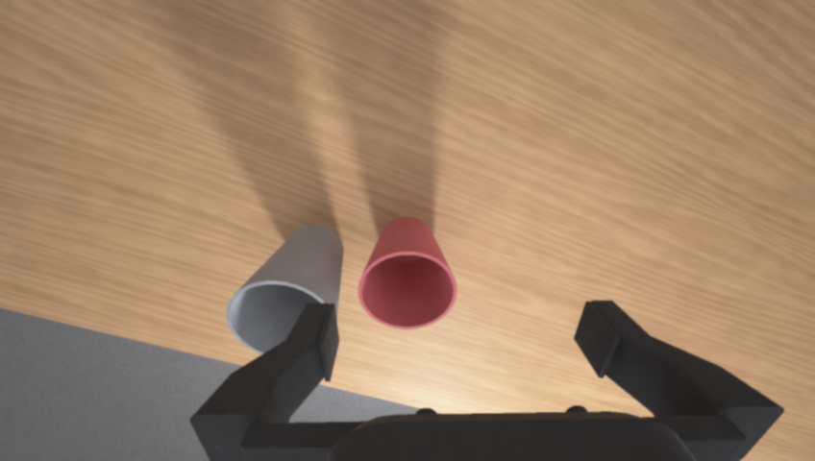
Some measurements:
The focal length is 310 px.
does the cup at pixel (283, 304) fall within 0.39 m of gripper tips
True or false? true
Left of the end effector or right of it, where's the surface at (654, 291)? right
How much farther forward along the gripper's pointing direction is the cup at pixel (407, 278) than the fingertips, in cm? 17.4 cm
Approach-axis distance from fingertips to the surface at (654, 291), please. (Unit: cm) 20.1 cm
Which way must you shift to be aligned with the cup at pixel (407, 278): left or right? left
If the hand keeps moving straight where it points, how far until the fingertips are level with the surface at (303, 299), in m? 0.156 m
